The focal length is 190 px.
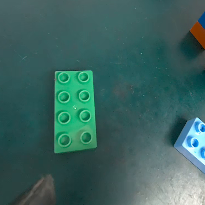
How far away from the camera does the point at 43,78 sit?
0.607 feet

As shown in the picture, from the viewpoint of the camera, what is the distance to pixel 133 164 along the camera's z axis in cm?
16.9

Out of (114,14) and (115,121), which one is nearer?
(115,121)

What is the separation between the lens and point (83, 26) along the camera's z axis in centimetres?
20.2

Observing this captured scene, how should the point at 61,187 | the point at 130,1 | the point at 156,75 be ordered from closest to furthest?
the point at 61,187 < the point at 156,75 < the point at 130,1

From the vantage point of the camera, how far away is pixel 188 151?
15.9cm

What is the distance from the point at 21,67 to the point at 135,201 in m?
0.150

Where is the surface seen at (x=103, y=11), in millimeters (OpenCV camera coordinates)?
(2, -97, 209)

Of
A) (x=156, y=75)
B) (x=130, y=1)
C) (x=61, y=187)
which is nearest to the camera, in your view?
(x=61, y=187)

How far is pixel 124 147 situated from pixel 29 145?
3.07 inches

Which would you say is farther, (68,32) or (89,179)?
(68,32)

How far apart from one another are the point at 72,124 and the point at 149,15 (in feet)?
0.494

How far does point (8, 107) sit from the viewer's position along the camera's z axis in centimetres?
17.7

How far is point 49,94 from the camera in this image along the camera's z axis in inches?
7.13

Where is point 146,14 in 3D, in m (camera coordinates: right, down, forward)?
(0.053, -0.100, 0.213)

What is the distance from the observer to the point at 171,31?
0.210 meters

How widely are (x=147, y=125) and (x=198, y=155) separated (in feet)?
0.176

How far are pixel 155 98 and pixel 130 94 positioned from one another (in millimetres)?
27

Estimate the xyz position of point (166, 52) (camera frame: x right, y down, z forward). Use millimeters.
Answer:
(75, -54, 202)

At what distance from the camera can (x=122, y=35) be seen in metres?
0.203

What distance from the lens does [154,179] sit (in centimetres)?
16.7

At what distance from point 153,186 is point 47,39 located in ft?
0.539
